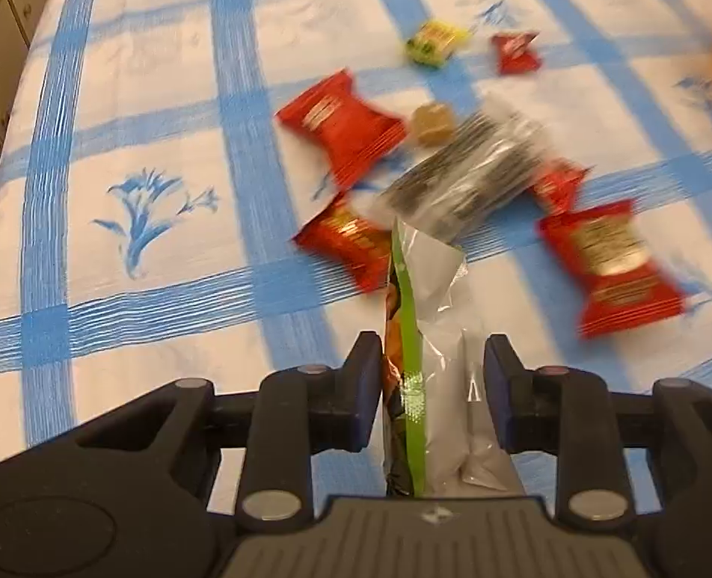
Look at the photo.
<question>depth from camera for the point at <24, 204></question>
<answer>Roughly 10.5 in.</answer>
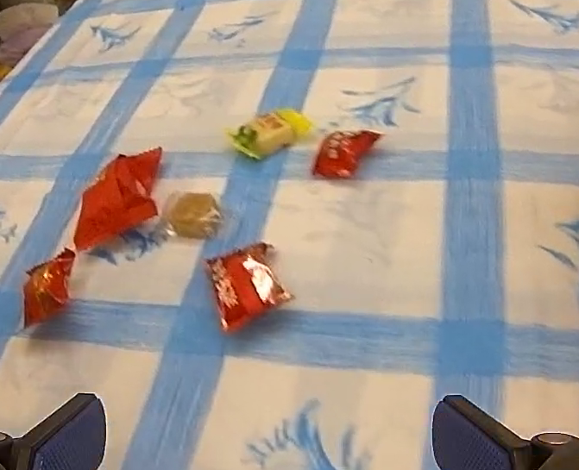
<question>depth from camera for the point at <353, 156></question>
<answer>Roughly 13.0 in.</answer>
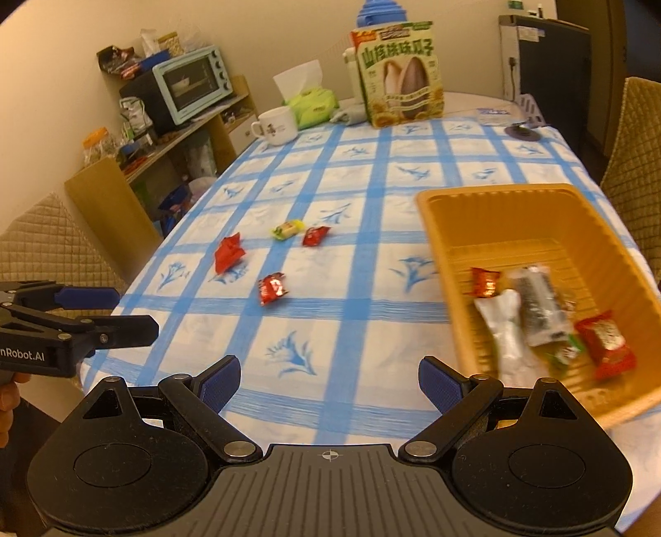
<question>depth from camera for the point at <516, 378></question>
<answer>Roughly 8.1 in.</answer>
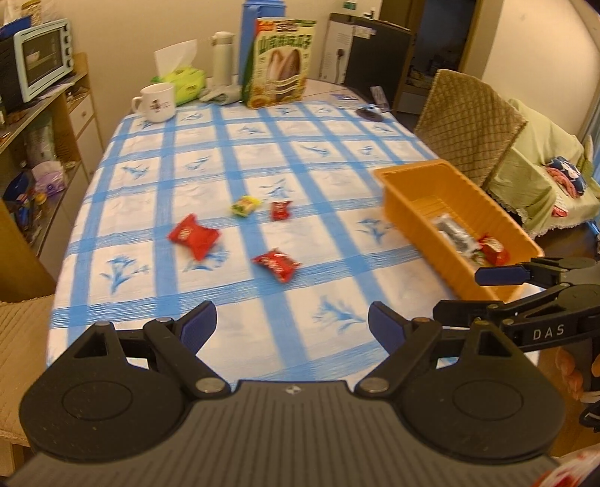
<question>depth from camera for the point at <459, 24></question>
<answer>Roughly 90.4 in.</answer>
